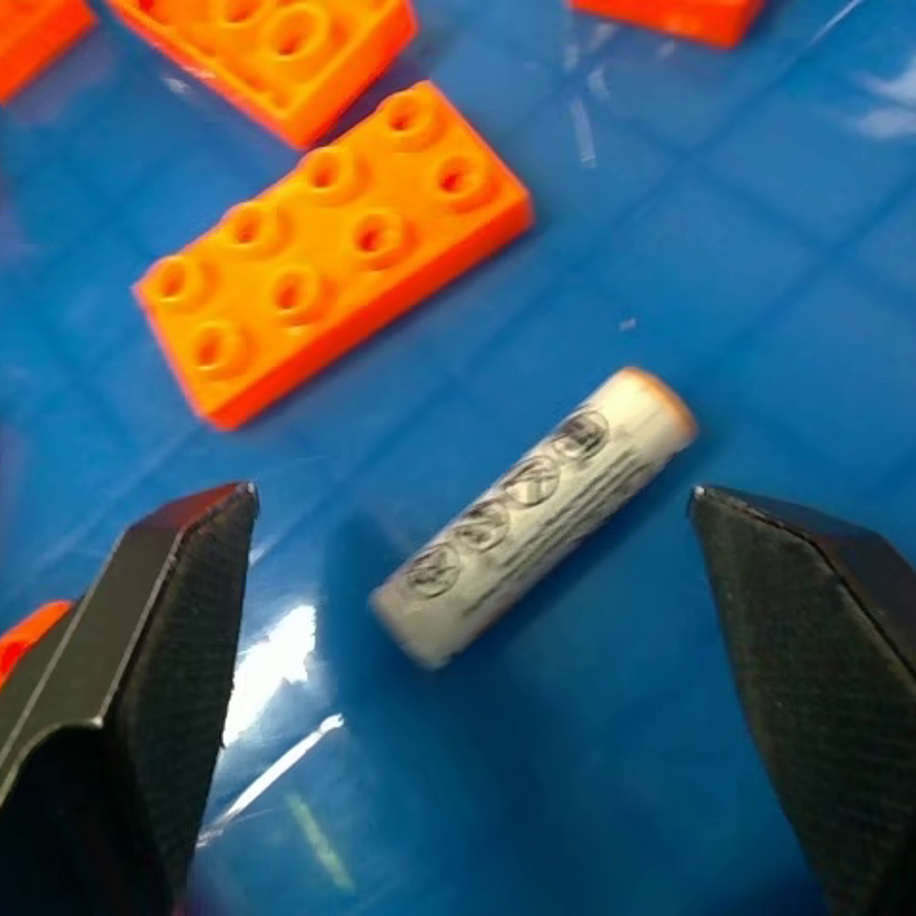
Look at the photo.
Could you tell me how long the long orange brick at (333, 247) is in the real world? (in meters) 0.065
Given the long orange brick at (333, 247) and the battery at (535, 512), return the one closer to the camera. battery
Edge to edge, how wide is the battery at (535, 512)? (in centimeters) 1.4
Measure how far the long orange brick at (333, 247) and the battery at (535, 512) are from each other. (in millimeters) 57
